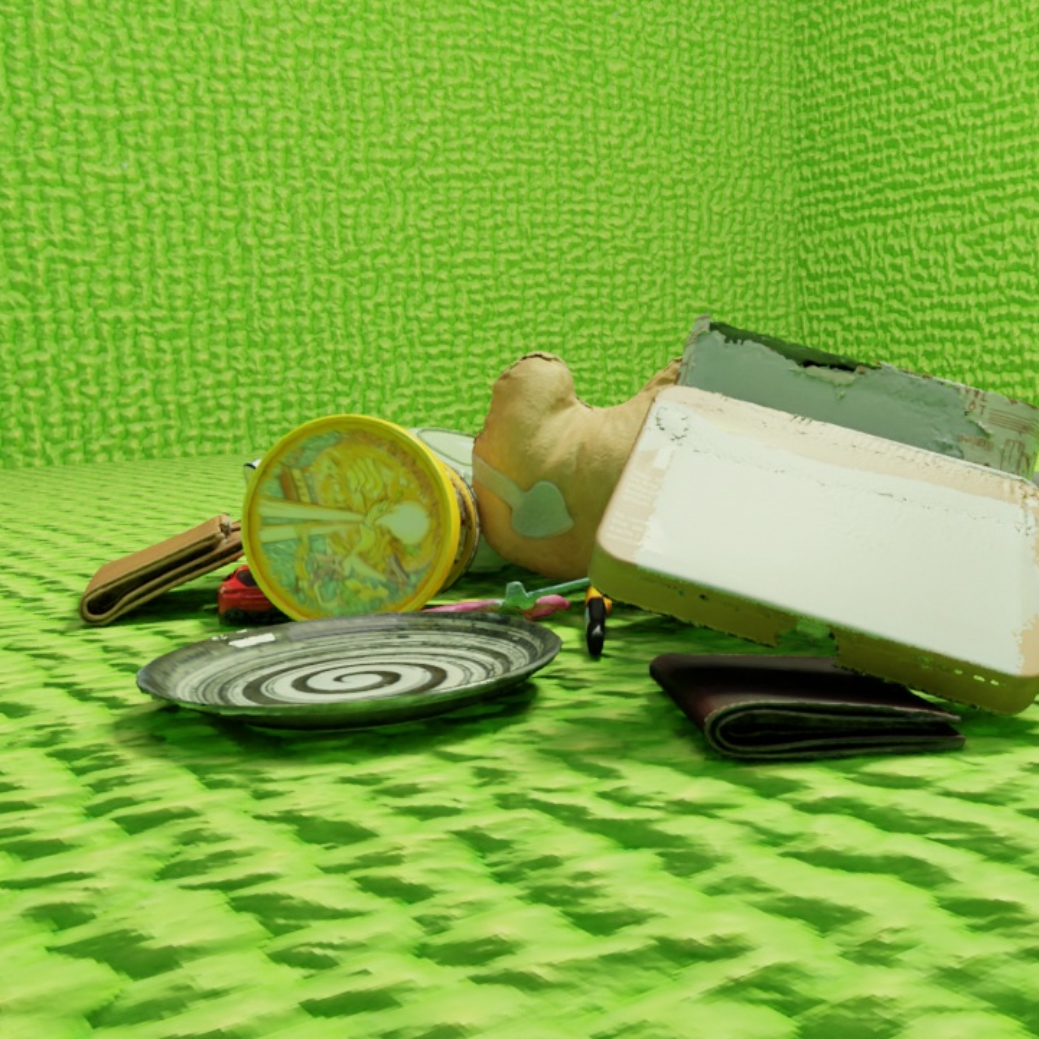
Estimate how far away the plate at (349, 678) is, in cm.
57.2
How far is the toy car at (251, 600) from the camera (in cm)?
79.7
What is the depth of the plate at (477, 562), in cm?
93.0
